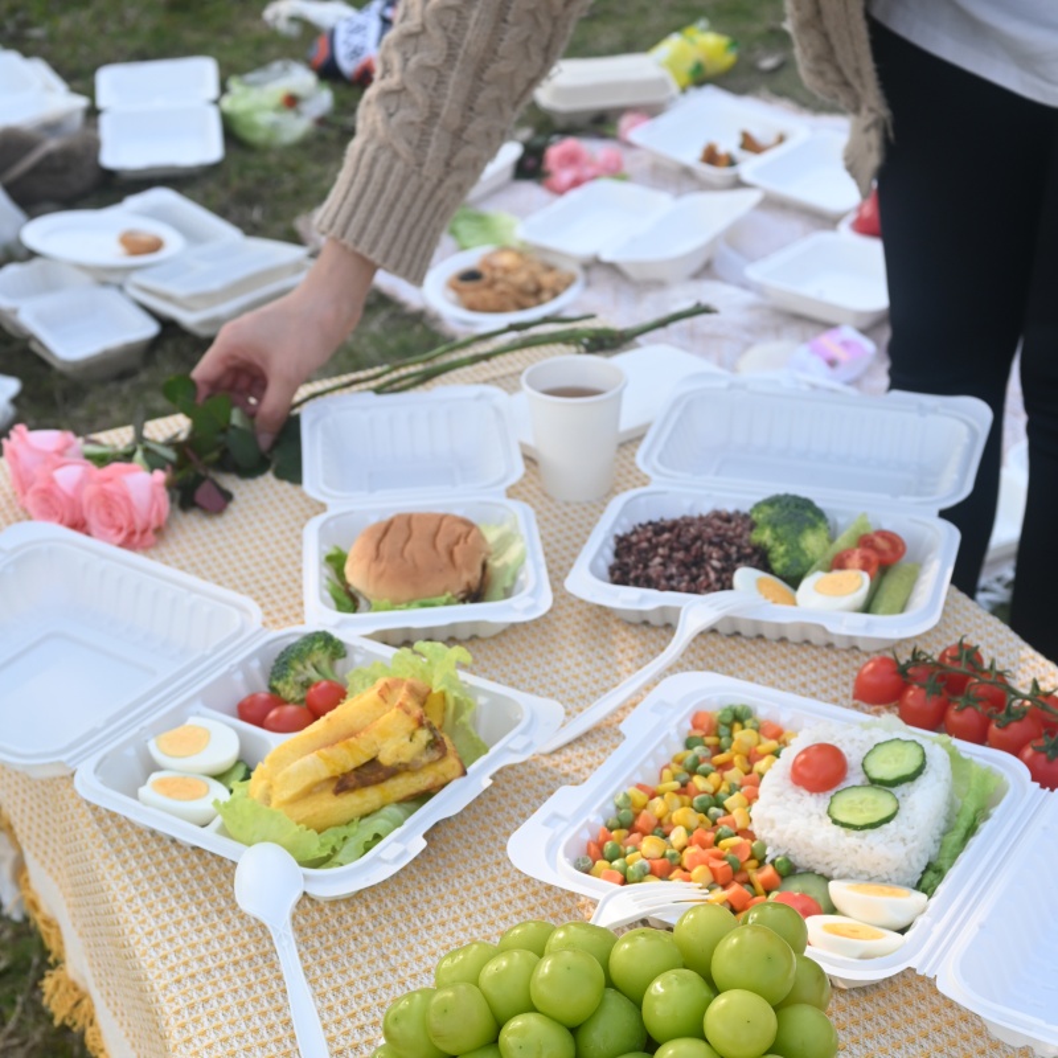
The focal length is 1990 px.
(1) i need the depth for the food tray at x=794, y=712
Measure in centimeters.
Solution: Around 104.0 cm
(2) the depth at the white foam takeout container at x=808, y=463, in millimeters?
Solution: Around 1284 mm
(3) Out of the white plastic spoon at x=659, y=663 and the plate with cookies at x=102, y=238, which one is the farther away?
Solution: The plate with cookies
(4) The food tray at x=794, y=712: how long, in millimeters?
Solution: Around 243 mm
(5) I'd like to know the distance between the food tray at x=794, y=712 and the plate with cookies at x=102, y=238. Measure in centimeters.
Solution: Around 133.0 cm
